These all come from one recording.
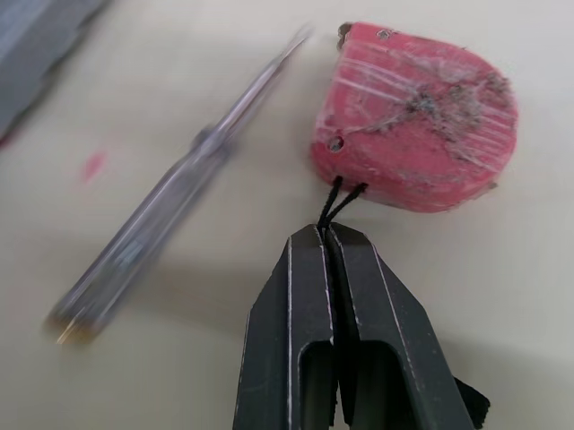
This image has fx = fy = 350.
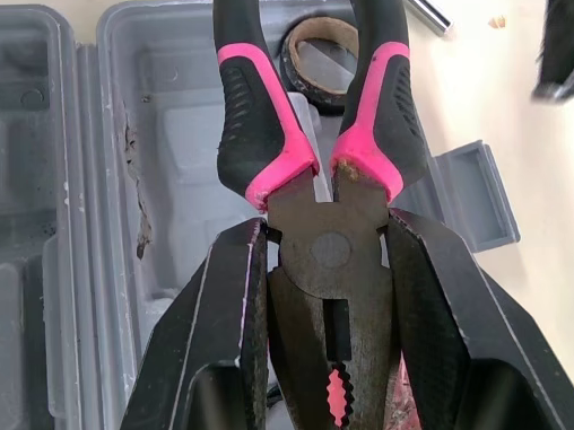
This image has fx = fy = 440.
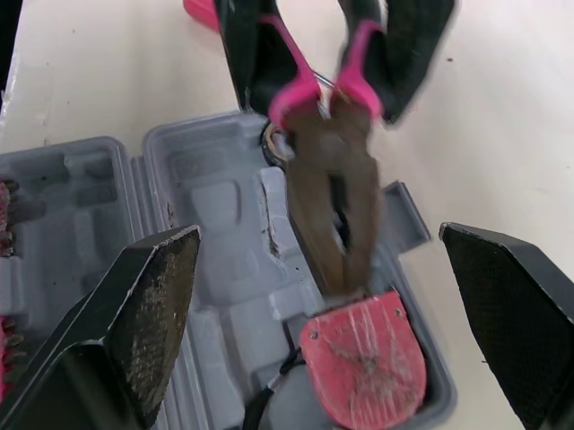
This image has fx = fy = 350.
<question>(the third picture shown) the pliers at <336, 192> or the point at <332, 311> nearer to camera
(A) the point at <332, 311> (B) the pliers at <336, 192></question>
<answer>(B) the pliers at <336, 192></answer>
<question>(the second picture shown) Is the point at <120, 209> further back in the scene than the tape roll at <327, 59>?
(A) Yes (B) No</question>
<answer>(B) No</answer>
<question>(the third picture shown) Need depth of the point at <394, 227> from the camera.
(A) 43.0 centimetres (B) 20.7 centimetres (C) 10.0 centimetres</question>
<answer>(B) 20.7 centimetres</answer>
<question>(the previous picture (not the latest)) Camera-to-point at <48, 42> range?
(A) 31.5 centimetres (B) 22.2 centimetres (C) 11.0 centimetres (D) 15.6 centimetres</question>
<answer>(D) 15.6 centimetres</answer>
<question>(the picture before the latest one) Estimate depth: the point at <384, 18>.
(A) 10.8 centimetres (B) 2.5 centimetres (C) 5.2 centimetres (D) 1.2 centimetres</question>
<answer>(A) 10.8 centimetres</answer>
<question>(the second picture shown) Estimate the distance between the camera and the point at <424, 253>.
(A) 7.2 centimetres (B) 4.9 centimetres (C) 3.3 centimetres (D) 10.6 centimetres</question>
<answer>(A) 7.2 centimetres</answer>
